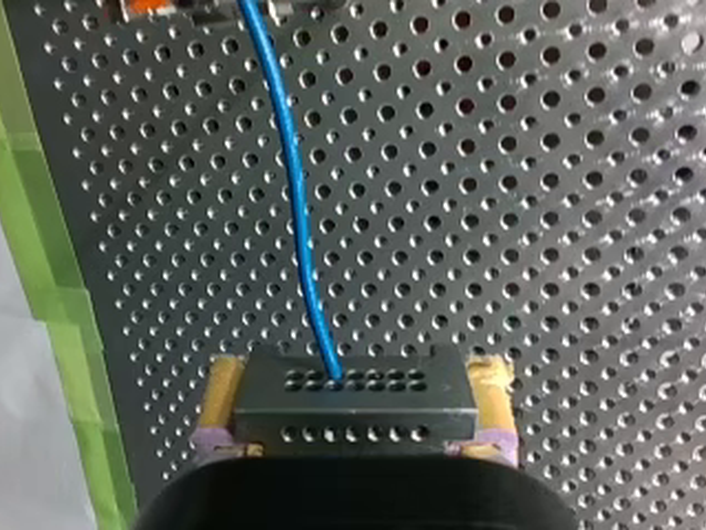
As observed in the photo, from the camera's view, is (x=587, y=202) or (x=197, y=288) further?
(x=197, y=288)

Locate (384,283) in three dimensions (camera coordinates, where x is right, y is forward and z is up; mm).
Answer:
(18, 381, -11)

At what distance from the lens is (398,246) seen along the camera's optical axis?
14.56 inches

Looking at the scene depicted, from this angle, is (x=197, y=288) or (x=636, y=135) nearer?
(x=636, y=135)

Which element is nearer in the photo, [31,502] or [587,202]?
[587,202]

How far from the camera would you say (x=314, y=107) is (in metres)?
0.352

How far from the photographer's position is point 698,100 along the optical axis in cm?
30.6

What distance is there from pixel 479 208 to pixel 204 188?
0.520ft

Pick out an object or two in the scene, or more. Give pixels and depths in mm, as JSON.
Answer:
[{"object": "black connector", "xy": [354, 403], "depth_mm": 108}]

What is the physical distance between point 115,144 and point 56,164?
46mm

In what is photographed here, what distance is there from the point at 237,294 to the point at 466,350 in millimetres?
143

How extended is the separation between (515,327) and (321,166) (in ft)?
0.460

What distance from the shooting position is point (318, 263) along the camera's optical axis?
387mm

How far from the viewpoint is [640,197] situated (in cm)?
32.7

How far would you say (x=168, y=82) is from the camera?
0.368 m

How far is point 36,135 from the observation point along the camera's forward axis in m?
0.403

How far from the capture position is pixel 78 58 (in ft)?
1.236

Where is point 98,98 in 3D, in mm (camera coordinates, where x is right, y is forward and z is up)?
(-146, 383, 95)
